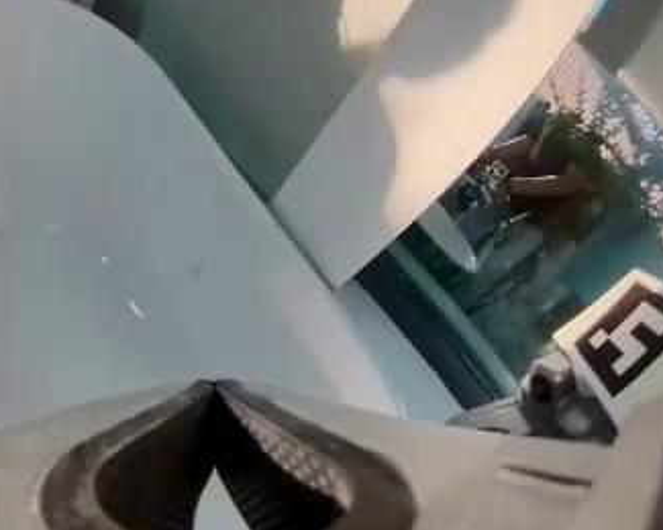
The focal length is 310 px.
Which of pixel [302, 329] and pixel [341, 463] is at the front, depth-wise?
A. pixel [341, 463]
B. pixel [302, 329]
A. pixel [341, 463]
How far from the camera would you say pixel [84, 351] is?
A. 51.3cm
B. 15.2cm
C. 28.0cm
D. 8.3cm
A. 51.3cm
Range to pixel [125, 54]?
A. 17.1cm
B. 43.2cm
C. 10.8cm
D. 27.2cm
B. 43.2cm
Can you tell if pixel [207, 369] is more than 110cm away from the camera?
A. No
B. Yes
A. No
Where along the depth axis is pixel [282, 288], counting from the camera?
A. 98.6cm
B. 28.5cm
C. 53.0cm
C. 53.0cm
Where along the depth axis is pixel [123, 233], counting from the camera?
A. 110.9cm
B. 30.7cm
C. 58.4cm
C. 58.4cm
